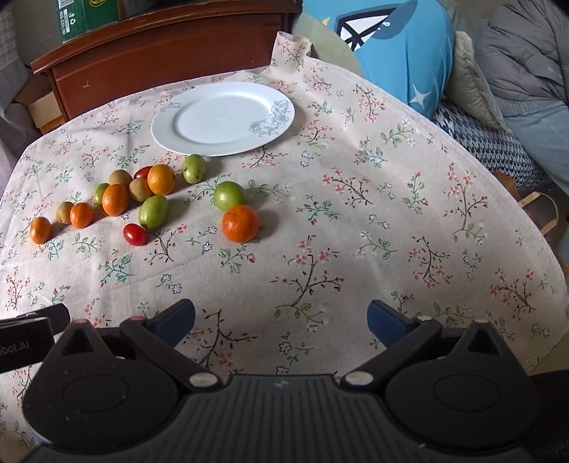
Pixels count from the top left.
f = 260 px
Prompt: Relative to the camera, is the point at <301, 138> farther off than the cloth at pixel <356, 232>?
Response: Yes

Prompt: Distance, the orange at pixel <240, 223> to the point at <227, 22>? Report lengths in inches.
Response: 15.0

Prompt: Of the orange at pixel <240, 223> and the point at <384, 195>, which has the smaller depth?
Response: orange at pixel <240, 223>

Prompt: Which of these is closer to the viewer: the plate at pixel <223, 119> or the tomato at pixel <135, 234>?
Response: tomato

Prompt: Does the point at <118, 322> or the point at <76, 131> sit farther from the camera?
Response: point at <76, 131>

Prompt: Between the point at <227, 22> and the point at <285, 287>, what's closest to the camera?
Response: point at <285, 287>

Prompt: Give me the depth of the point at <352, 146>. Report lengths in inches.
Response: 12.9

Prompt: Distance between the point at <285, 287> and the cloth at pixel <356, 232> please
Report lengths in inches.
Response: 3.4

